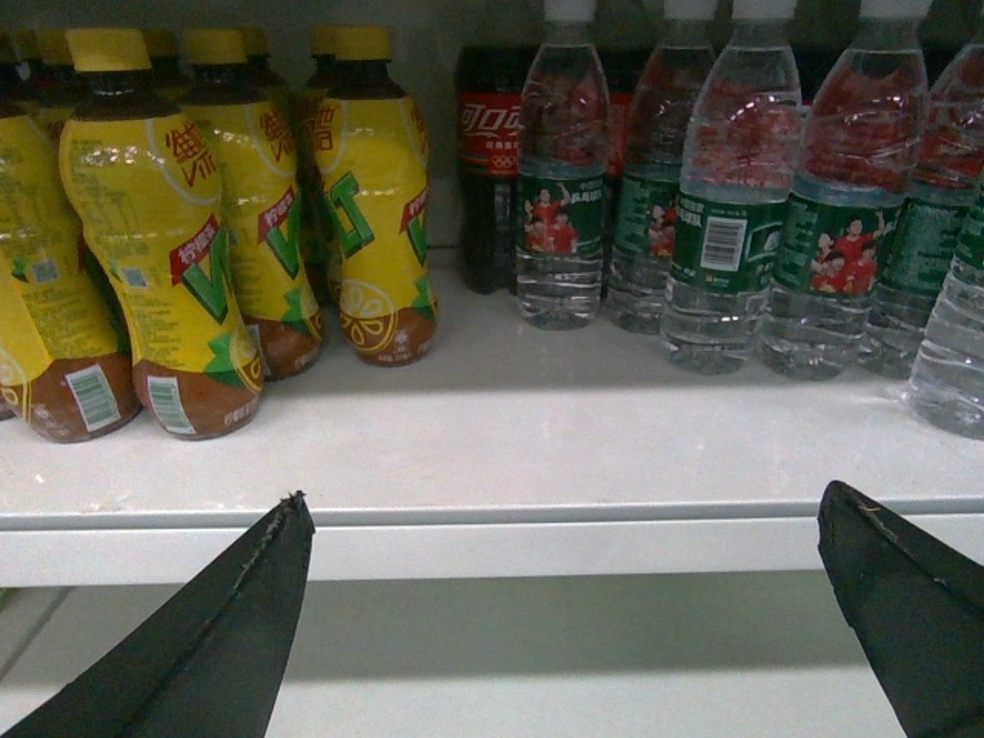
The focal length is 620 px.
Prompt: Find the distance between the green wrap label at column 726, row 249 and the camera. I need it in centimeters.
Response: 37.0 cm

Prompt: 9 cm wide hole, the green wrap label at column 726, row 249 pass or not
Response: yes

